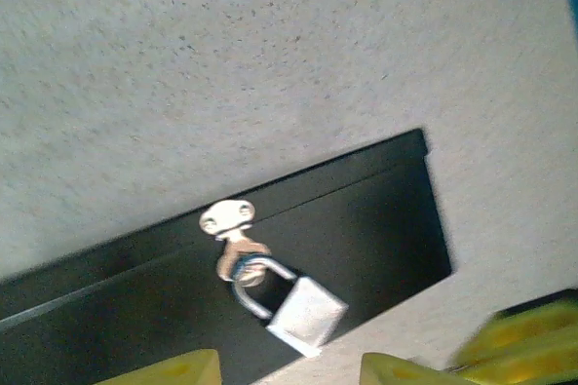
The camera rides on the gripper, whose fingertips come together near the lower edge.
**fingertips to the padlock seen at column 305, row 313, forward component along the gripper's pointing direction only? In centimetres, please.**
6.7 cm

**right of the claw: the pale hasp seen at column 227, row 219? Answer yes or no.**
no

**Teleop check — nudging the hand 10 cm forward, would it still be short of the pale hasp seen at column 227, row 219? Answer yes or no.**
no

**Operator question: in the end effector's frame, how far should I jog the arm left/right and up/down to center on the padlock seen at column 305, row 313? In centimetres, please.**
right: 0.7 cm / down: 3.6 cm

